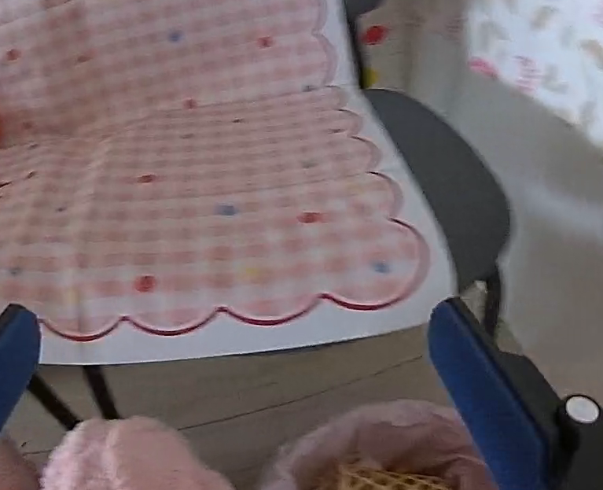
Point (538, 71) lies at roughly 59.4 cm from the camera.
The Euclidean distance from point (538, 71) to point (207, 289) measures 54.1 cm.
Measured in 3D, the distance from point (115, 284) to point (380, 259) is 20.9 cm.
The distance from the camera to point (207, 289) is 36.5 cm.
